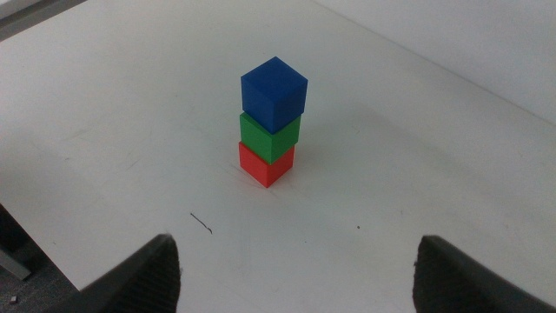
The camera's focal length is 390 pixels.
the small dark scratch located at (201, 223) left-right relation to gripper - left
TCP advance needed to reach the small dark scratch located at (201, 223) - 31.5 cm
